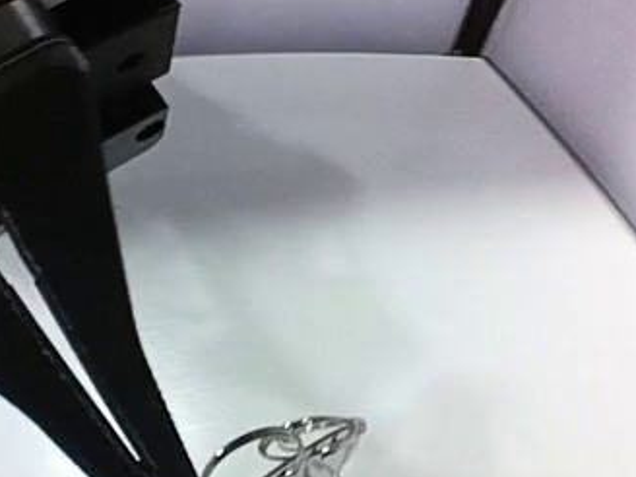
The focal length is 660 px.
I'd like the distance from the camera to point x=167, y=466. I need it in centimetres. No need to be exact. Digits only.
10
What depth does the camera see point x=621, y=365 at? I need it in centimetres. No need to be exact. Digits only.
51
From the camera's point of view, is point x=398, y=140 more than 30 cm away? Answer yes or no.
yes
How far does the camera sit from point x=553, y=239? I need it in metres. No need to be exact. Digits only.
0.60
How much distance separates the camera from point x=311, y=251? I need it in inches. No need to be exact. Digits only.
20
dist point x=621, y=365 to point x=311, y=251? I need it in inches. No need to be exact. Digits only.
11
